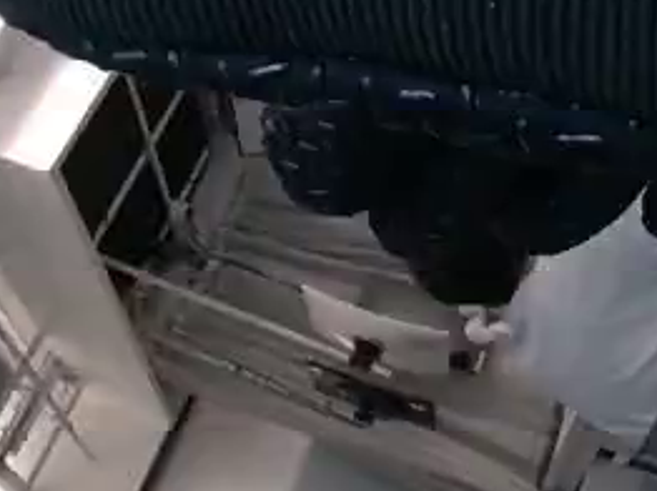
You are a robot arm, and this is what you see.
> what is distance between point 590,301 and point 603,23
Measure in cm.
119.4
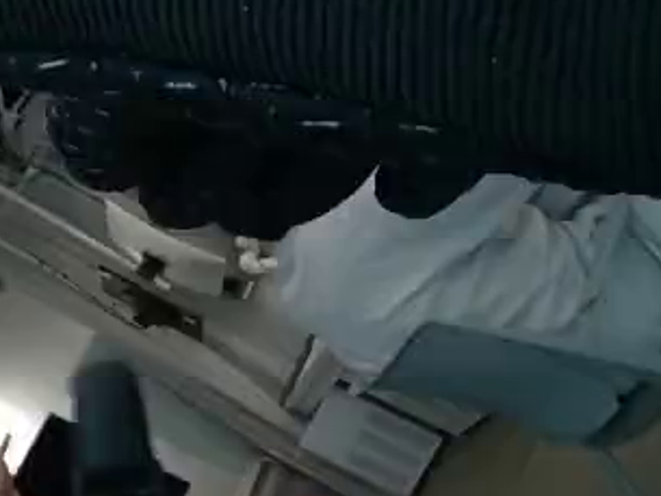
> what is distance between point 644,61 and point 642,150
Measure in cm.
0.8
